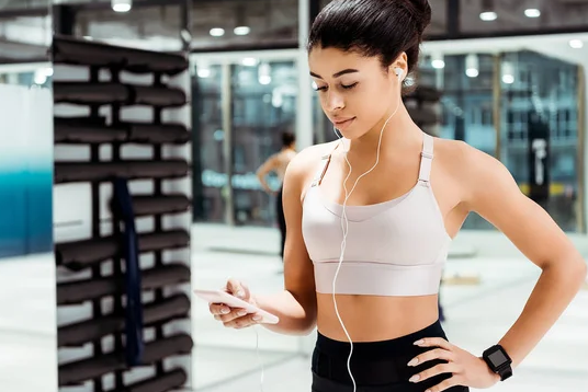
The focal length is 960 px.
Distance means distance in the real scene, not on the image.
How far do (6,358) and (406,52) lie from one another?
2.75m

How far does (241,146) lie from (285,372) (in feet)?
5.23

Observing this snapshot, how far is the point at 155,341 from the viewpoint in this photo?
17.8 ft

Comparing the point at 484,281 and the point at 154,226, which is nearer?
the point at 154,226

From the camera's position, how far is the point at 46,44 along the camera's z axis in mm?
4185

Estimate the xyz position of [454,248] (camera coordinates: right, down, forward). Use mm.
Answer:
(1326, 430, 7942)

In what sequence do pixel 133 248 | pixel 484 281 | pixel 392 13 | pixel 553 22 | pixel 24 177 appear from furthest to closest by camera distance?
pixel 484 281 > pixel 553 22 > pixel 133 248 > pixel 24 177 > pixel 392 13

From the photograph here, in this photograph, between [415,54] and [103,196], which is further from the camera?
[103,196]

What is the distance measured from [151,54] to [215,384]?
7.11ft

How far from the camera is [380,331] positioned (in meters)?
1.79

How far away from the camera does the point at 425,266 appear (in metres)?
1.81

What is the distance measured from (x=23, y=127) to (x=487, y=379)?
2.81 m

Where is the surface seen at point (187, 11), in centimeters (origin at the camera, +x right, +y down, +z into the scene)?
(-63, -109, 566)

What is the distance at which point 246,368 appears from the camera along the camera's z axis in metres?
6.49

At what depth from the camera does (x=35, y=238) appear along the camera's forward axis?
164 inches

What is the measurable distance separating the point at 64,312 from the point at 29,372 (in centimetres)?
43

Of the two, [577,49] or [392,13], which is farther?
[577,49]

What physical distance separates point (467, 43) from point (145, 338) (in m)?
3.06

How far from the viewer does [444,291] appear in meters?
7.79

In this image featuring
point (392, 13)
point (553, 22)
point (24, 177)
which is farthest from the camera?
point (553, 22)

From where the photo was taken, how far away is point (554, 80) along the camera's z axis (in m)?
7.15

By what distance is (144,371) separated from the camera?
5.39 m

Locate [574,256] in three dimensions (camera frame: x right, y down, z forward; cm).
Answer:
(54, 12, 185)
